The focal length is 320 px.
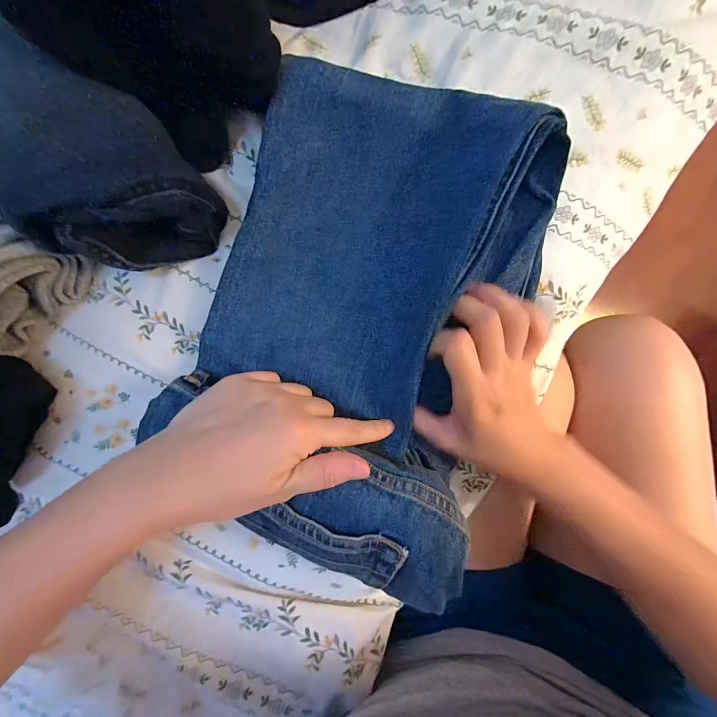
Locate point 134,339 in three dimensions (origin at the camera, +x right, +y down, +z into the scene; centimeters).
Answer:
(-18.7, -1.6, 26.8)

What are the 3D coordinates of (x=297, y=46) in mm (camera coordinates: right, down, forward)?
(-46, -237, 245)

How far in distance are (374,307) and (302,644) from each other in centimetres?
27.2

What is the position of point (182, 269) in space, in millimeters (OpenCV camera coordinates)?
(-144, -73, 262)

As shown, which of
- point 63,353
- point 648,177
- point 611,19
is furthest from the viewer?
point 63,353

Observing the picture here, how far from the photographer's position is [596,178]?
0.771 ft

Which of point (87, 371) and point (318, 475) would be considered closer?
point (318, 475)

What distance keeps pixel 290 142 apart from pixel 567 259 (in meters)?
0.22

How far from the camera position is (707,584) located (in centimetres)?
20.5

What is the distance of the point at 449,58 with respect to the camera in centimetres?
23.7

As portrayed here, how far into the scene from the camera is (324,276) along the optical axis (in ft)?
0.82

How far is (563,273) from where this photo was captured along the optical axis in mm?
249

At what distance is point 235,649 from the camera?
25.6cm

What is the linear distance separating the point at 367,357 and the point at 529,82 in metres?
0.23

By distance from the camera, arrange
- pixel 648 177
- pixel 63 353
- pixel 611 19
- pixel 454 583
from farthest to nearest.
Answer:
pixel 63 353, pixel 648 177, pixel 611 19, pixel 454 583

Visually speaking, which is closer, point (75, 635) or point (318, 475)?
point (318, 475)

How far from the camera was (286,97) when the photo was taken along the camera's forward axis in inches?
8.76

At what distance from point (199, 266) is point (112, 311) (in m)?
0.08

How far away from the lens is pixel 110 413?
274 mm

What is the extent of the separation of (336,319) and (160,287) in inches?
5.90

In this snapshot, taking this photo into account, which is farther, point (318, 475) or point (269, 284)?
point (269, 284)

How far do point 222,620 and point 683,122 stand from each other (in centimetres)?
52.3

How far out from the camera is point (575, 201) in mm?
236
